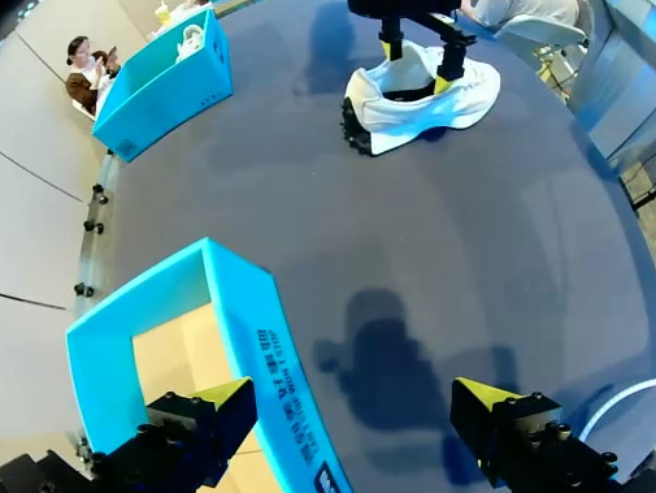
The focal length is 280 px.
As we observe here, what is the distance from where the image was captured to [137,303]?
0.858 ft

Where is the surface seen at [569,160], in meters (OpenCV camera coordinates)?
(0.407, -0.167, 0.321)

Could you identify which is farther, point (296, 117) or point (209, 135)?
point (209, 135)

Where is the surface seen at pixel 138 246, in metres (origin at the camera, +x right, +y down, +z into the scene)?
(-0.352, -0.011, 0.422)

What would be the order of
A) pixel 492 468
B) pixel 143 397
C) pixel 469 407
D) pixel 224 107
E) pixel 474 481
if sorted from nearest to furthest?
pixel 492 468, pixel 469 407, pixel 474 481, pixel 143 397, pixel 224 107

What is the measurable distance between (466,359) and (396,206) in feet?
0.693

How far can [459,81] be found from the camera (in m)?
0.309

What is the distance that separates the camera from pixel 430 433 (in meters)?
0.251

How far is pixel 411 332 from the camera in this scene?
0.295 m

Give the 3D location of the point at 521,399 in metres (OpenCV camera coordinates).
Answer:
(0.064, 0.050, 0.064)

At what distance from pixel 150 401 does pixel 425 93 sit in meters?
0.648

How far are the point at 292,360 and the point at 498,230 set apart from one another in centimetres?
30.5

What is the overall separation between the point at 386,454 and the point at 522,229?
1.125ft

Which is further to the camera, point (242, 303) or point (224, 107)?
point (224, 107)

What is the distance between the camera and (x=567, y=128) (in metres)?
0.340

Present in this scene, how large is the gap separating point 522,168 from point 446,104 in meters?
0.153

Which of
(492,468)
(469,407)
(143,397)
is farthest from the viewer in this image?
(143,397)

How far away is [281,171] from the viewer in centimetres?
39.9

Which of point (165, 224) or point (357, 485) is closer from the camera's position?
point (357, 485)

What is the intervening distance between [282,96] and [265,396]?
48.1cm

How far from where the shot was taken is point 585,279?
26.3 centimetres

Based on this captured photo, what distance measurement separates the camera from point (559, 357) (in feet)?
0.795

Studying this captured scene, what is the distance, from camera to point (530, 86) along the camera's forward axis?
1.256ft
